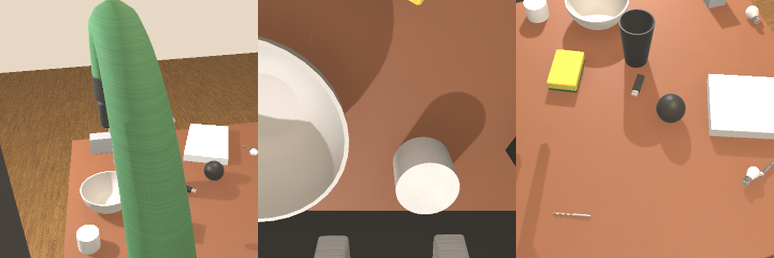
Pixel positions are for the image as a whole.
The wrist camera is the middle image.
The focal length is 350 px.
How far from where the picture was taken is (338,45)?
261 millimetres

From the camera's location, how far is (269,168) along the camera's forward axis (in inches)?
11.46

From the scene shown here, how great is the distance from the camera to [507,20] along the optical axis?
257 millimetres

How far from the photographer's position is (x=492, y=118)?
296 millimetres

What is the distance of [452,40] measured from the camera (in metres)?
0.26
